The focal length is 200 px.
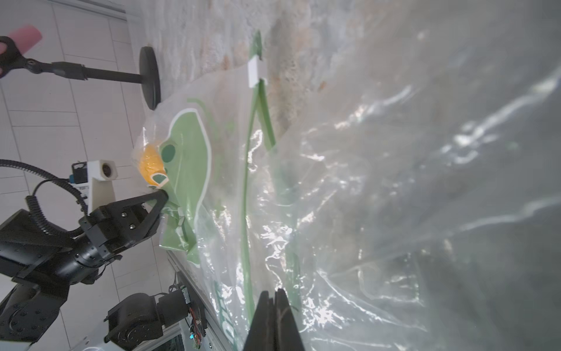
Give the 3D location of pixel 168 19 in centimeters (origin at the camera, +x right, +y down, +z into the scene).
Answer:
(-15.2, -22.7, 28.7)

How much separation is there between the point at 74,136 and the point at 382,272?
0.836m

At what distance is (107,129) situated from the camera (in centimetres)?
63.2

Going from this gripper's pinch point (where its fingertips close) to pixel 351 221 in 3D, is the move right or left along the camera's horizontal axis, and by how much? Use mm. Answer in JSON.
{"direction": "right", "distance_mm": 41}

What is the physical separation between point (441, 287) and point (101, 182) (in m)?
0.425

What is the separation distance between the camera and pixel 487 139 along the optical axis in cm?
6.4

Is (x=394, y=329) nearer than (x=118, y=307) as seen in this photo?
Yes

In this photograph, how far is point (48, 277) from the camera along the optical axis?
0.291 meters

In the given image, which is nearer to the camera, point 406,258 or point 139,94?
point 406,258

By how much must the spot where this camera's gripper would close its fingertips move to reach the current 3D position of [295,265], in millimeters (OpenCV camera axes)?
(16, 2, 43)

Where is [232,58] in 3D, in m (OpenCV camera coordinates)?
(-0.035, -0.105, 0.173)

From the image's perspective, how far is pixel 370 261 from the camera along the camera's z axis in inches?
3.95

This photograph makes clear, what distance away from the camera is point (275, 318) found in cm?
7.7

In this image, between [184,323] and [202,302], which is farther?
[184,323]

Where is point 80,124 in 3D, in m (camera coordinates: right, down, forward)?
(-0.585, -0.174, 0.597)

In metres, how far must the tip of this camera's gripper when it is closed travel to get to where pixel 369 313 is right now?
0.054

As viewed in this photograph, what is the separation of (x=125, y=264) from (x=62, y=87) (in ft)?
1.757

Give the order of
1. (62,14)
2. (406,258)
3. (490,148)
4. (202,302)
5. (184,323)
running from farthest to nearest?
1. (62,14)
2. (184,323)
3. (202,302)
4. (406,258)
5. (490,148)

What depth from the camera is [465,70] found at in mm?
65

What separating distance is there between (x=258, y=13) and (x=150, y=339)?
536mm

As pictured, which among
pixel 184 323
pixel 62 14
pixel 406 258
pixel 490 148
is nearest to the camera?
pixel 490 148

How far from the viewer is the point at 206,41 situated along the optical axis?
0.206 m

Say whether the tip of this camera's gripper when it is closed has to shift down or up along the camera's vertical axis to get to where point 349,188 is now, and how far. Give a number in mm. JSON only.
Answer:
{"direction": "up", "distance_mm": 49}

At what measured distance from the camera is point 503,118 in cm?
6.1

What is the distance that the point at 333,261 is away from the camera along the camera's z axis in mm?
116

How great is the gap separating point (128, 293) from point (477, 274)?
878 millimetres

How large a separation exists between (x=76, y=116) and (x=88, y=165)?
1.477 ft
